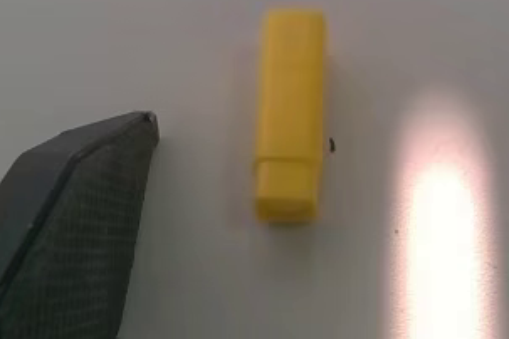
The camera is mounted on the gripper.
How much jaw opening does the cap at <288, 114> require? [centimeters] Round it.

1 centimeter

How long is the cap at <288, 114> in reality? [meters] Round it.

0.03 meters

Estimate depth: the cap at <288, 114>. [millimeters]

98 millimeters

